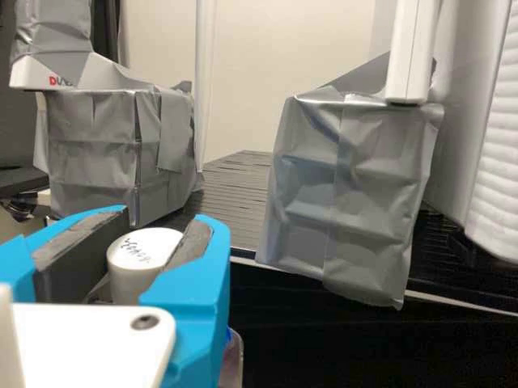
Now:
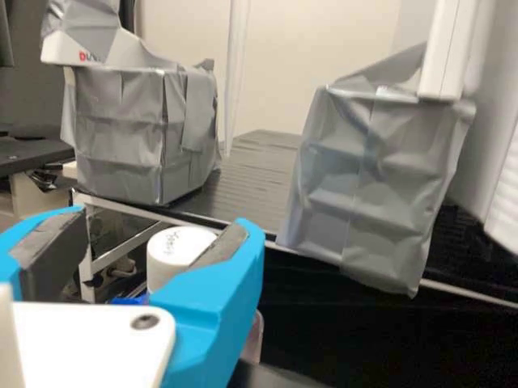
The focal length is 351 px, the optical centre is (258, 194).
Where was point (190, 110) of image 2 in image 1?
[165, 130]
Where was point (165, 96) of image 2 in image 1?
[137, 116]
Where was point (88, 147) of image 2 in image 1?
[61, 172]
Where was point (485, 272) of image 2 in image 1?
[472, 280]
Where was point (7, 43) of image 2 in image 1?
out of view
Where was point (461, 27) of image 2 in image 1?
[423, 30]
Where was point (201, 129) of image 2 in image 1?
[178, 149]
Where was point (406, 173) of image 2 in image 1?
[381, 179]
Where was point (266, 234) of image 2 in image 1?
[247, 252]
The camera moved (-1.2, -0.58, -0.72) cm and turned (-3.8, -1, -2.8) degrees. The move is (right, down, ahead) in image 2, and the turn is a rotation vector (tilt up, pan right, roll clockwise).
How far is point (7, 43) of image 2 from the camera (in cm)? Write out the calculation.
Match in image 1: out of view, so can't triangulate
Depth ~ 37.2 cm
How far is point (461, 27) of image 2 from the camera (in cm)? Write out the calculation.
Match in image 1: (423, 30)
Lens distortion: small
With the camera's turn undone = (423, 30) rotated by (3.8, 1, 2.8) degrees = (445, 8)
Disparity in y = 8 - 27 = -19 px
Pixels from centre = 8 - 194 = -186 px
Depth = (focal length * move down - pixels from centre * move ahead) / disparity = (351 * (-0.58) - (-186) * (-0.72)) / (-19) = (-203.58 - 133.92) / (-19) = -337.5 / (-19) = 17.8 cm
